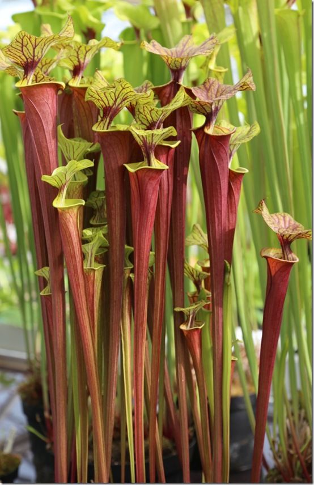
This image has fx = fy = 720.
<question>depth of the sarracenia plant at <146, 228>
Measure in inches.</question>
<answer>around 30.1 in</answer>
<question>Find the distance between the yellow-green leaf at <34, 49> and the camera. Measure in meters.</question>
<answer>around 0.733 m</answer>
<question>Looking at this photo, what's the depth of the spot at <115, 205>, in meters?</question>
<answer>around 0.780 m</answer>
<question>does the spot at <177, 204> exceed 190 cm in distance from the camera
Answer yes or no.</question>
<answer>no</answer>
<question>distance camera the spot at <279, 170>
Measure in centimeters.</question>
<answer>around 92.0 cm</answer>
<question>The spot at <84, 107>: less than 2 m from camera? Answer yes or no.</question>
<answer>yes</answer>
